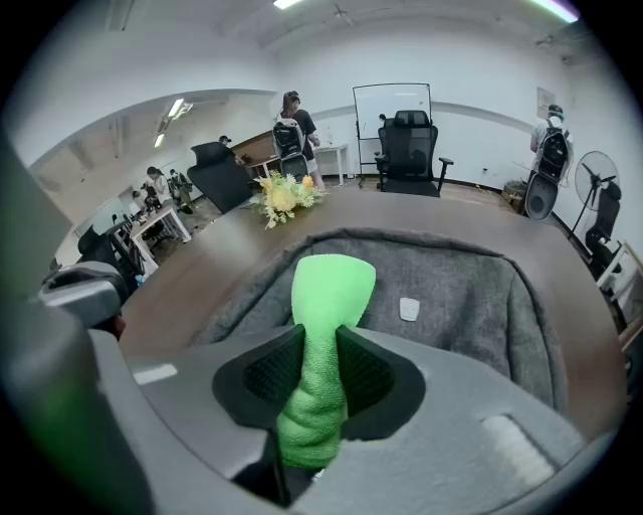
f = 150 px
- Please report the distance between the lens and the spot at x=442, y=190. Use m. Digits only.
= 2.06
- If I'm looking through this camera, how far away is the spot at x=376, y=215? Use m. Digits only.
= 0.33
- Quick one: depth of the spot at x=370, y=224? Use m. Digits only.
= 0.30
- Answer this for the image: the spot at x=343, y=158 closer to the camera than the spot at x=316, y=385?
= no
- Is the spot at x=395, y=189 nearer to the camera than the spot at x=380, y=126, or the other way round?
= spot at x=395, y=189
